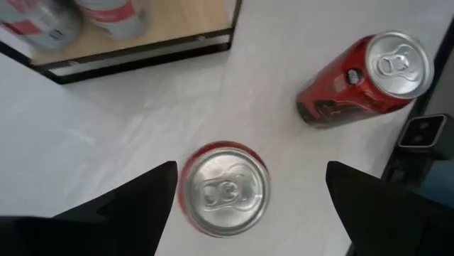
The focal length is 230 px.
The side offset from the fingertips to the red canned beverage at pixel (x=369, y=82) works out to 9.2cm to the right.
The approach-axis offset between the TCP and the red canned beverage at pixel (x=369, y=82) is 7.1cm.
